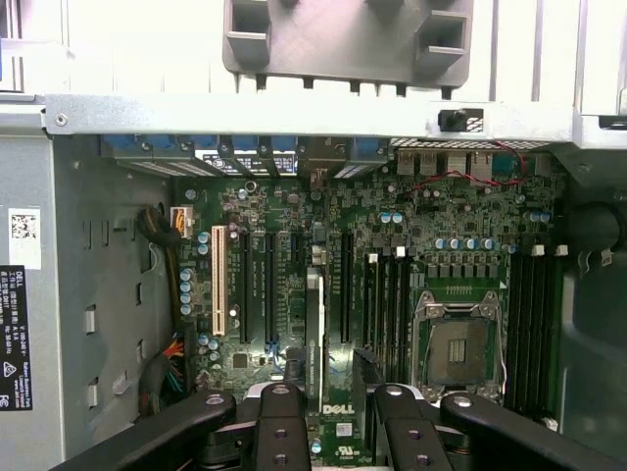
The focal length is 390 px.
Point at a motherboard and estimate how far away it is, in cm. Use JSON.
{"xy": [386, 262], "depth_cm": 30.8}
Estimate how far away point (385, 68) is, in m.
0.323
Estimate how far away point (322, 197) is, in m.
0.313
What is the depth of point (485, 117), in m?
0.165
